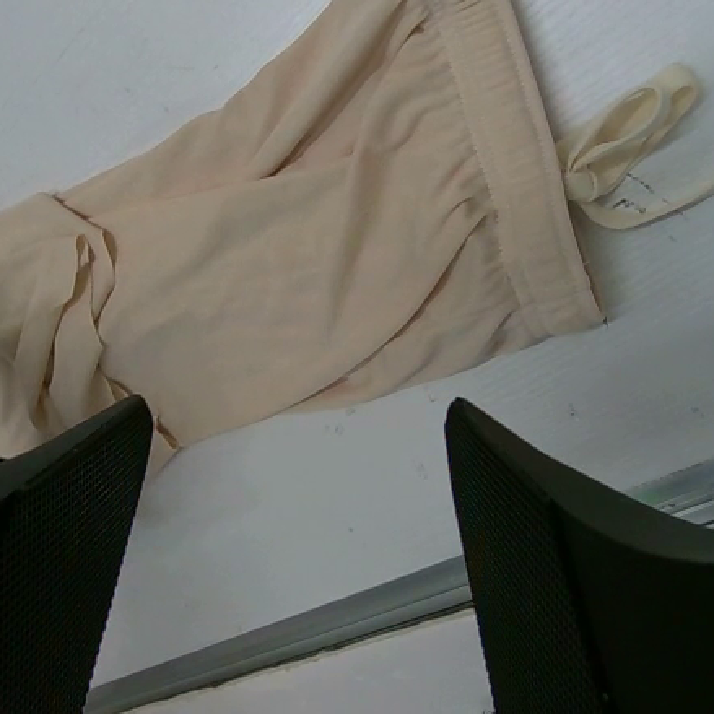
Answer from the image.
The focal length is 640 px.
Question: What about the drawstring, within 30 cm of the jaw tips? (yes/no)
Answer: Yes

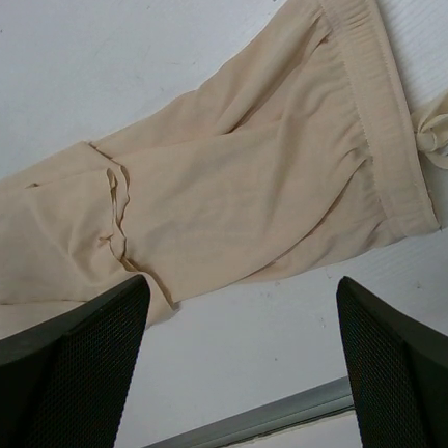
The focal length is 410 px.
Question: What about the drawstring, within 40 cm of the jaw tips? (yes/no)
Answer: Yes

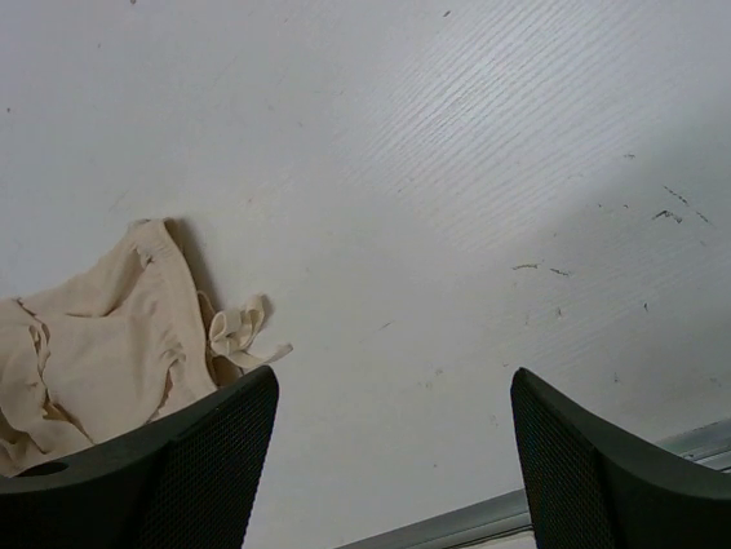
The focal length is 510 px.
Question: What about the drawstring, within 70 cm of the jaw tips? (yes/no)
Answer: Yes

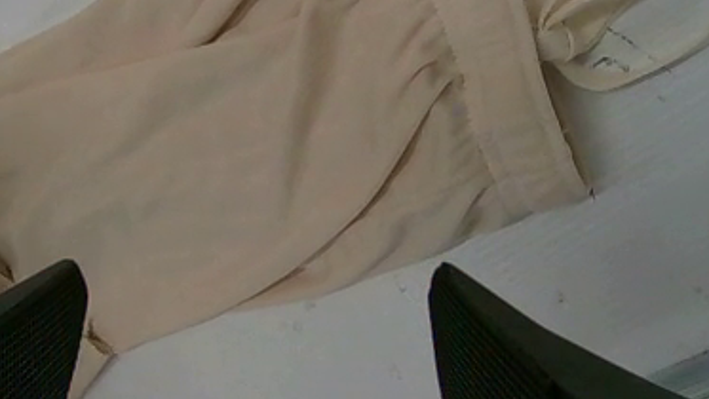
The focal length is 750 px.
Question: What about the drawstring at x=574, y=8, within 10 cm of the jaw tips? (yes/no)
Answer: No

